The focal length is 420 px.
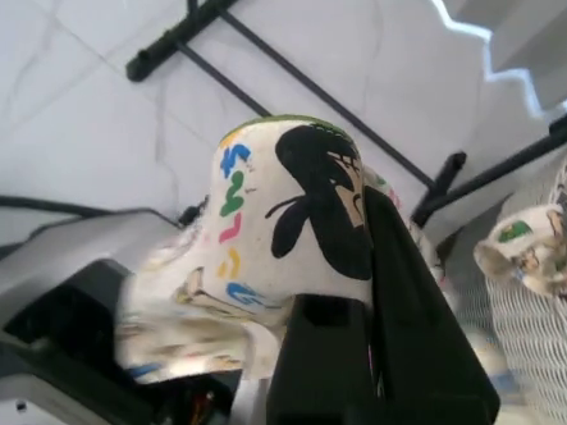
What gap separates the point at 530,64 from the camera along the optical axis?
114.0cm

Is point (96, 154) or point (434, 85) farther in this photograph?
point (434, 85)

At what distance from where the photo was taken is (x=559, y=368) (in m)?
0.509

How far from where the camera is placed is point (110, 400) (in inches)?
16.65

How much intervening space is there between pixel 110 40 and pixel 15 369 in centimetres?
82.4

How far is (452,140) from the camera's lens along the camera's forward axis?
1.088 meters

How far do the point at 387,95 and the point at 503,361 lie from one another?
72.3cm

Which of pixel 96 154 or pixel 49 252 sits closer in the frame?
pixel 49 252

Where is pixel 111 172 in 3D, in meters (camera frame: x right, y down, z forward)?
(-0.361, -0.086, 0.908)

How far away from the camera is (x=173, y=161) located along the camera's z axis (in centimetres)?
93.7

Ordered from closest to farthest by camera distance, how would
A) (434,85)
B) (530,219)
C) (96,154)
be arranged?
1. (530,219)
2. (96,154)
3. (434,85)

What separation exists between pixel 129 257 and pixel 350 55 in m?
0.787

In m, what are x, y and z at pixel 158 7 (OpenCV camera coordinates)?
(-0.303, -0.500, 1.027)

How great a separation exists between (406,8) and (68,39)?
88.7 centimetres

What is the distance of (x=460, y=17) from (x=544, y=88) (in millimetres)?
330

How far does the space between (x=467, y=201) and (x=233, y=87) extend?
25.43 inches

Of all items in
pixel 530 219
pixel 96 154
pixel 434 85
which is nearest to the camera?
pixel 530 219

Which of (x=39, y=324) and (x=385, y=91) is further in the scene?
(x=385, y=91)

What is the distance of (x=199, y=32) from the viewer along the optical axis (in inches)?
40.24

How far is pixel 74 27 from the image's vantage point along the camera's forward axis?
974mm

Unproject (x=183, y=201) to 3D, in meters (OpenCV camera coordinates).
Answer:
(-0.214, -0.024, 0.919)

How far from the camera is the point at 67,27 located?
97.1cm

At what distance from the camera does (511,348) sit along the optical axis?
1.926ft
